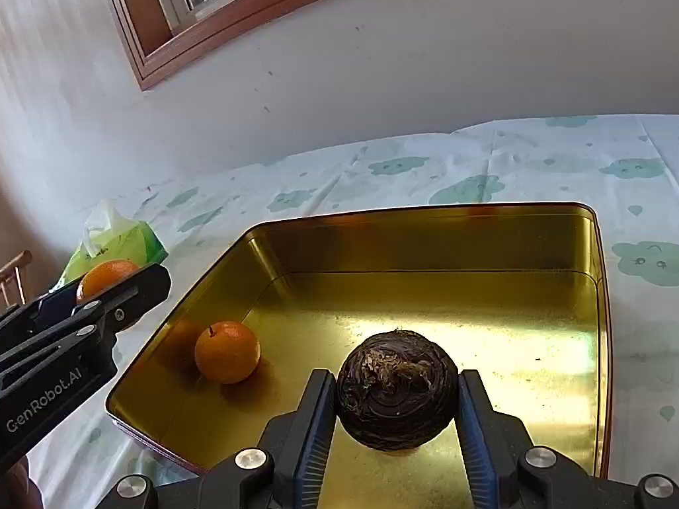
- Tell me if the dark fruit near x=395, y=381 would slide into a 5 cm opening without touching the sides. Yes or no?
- yes
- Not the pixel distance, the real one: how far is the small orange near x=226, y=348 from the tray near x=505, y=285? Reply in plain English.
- The actual distance between the small orange near x=226, y=348 and the tray near x=505, y=285 is close to 16.9 cm.
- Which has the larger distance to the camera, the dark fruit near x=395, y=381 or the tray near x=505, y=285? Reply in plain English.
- In terms of distance to the camera, between the dark fruit near x=395, y=381 and the tray near x=505, y=285 the larger belongs to the tray.
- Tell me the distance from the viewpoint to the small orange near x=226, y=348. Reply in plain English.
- Measured from the camera, the small orange near x=226, y=348 is 22.0 cm away.
